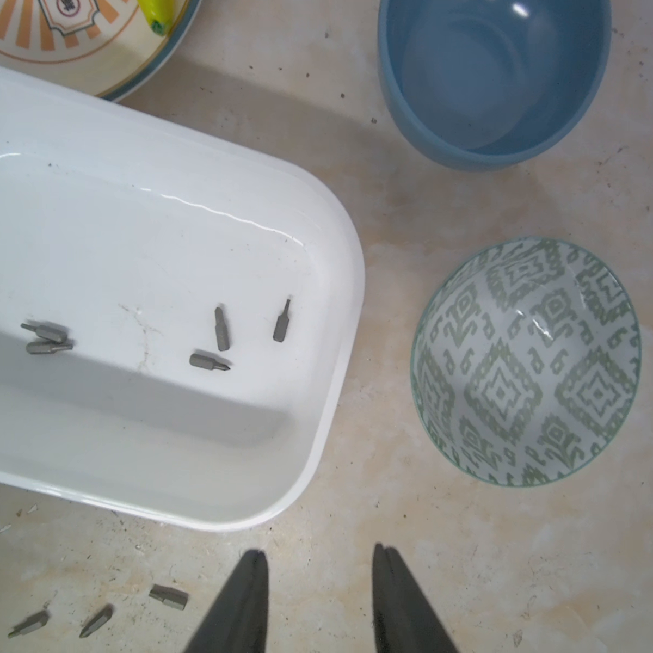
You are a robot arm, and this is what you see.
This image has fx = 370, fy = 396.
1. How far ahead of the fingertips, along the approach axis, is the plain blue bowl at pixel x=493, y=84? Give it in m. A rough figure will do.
Approx. 0.20m
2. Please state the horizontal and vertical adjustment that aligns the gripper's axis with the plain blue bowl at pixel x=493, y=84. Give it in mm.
97mm to the right; 119mm up
